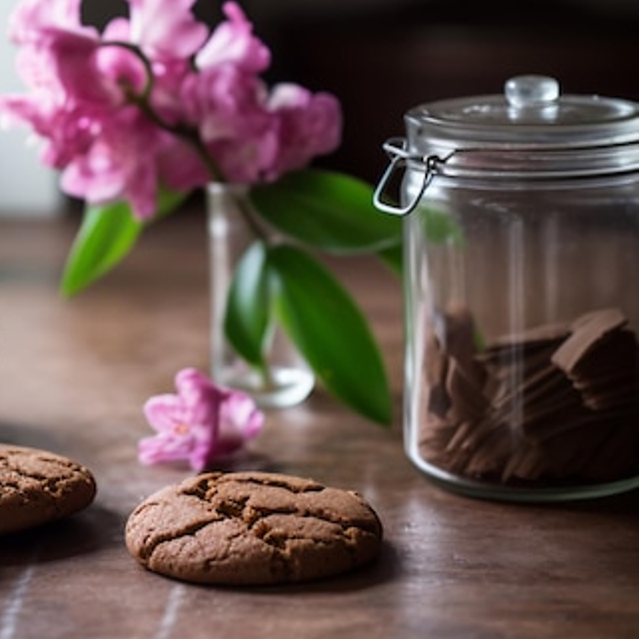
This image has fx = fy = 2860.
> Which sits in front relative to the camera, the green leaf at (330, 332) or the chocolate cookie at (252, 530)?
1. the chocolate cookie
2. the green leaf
1
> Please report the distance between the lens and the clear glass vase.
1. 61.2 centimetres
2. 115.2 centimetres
2
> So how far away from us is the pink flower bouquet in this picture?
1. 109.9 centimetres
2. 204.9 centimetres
1
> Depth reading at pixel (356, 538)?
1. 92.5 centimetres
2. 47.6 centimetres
1
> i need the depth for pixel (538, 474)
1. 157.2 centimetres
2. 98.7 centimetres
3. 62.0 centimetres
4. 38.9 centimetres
2
